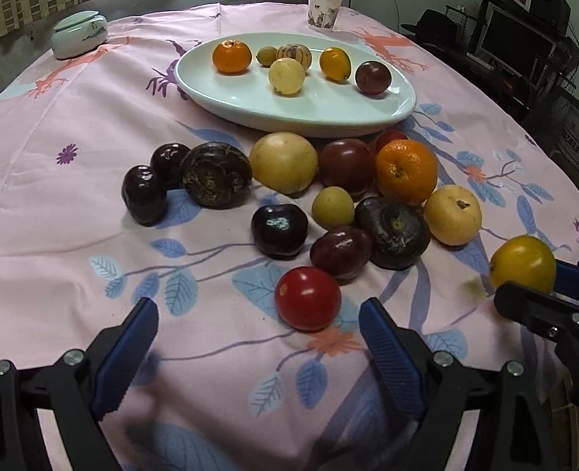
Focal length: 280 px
### In this image, which is closer: the spot at pixel 248,123 or the spot at pixel 470,46?
spot at pixel 248,123

### Estimate the distance from the camera to the spot at pixel 402,106. I need it in centimetres. No need to be exact. Just the number.
25

### Report the depth value at the spot at pixel 279,394. I need it in centimetres. No need to be exact. Just the number.
10

